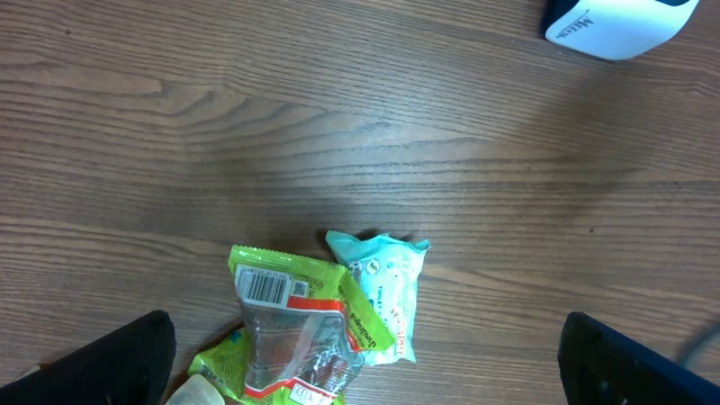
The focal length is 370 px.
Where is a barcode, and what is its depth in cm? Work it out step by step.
Location: (263, 285)
Opposite edges: (236, 283), (288, 291)
Apparent size = √((288 - 236)² + (291 - 283)²) = 53 px
Physical size ≈ 3.5 cm
Distance = focal length · physical size / apparent size = 370 · 3.5 / 53 = 24.4 cm
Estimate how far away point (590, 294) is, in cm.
36.3
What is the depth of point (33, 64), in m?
0.274
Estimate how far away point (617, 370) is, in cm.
7.1
